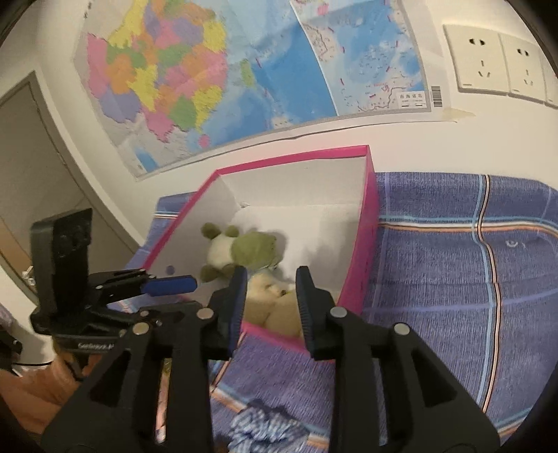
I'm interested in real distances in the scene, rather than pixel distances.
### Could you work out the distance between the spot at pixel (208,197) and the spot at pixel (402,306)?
Roughly 36.3 centimeters in a straight line.

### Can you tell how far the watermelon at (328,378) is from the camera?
I can't find the watermelon in this picture.

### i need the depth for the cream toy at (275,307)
Depth: 21.7 centimeters.

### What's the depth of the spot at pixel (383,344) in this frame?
Depth: 6.1 centimeters.

